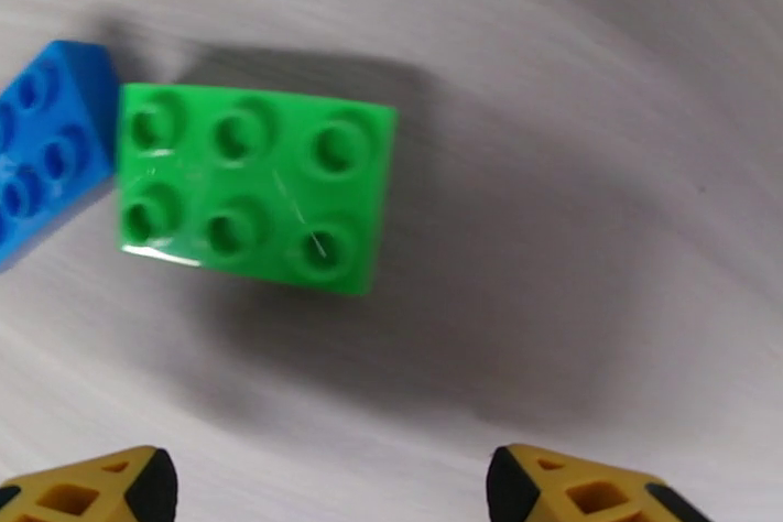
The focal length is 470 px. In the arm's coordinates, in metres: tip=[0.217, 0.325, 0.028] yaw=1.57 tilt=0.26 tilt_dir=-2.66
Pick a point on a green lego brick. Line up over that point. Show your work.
Green lego brick: pixel (254, 184)
Where the gripper would land: (359, 428)
Error right in the picture ≈ -0.015 m
Error up in the picture ≈ 0.061 m
Picture right, in the arm's axes = (cos(yaw), sin(yaw)) = (cos(1.57), sin(1.57)) = (0.001, 1.000)
Picture up, in the arm's axes = (-sin(yaw), cos(yaw)) = (-1.000, 0.001)
Move = error right * picture right + error up * picture up = -0.015 * (0.001, 1.000) + 0.061 * (-1.000, 0.001) = (-0.061, -0.015) m
Target = tip + move = (0.217, 0.325) + (-0.061, -0.015) = (0.156, 0.310) m
Distance to move = sqrt((-0.061)^2 + (-0.015)^2) = 0.063 m
Lined up to begin with (within 0.02 m)? 0.063 >= 0.02, so no
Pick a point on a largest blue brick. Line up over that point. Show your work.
Largest blue brick: pixel (41, 147)
Where the gripper would land: (359, 428)
Error right in the picture ≈ -0.059 m
Error up in the picture ≈ 0.070 m
Picture right, in the arm's axes = (cos(yaw), sin(yaw)) = (cos(1.57), sin(1.57)) = (0.001, 1.000)
Picture up, in the arm's axes = (-sin(yaw), cos(yaw)) = (-1.000, 0.001)
Move = error right * picture right + error up * picture up = -0.059 * (0.001, 1.000) + 0.070 * (-1.000, 0.001) = (-0.070, -0.059) m
Target = tip + move = (0.217, 0.325) + (-0.070, -0.059) = (0.147, 0.266) m
Distance to move = sqrt((-0.070)^2 + (-0.059)^2) = 0.092 m
Lined up to begin with (within 0.02 m)? 0.092 >= 0.02, so no
